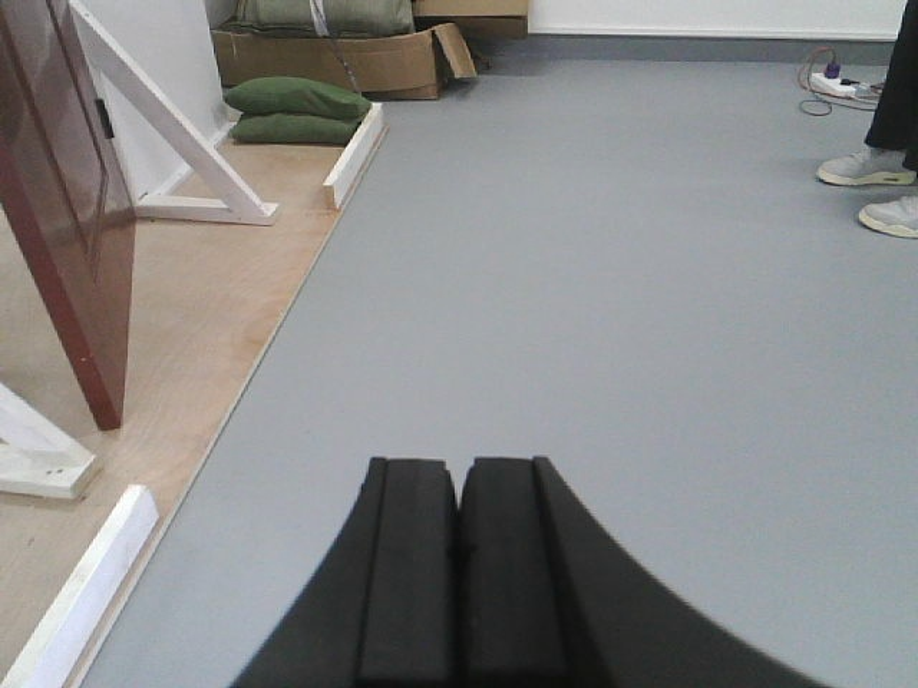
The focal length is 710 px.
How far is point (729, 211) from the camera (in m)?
2.065
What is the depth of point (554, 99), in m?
2.817
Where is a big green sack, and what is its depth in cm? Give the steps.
Location: (268, 93)
Edge pixels: (227, 92), (367, 101)
Apparent size = √((367 − 227)² + (101 − 92)²) = 140 px
Actual size ≈ 47.6 cm
Depth = focal length × actual size / apparent size = 710 × 47.6 / 140 = 241.4 cm
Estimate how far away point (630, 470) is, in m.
1.285
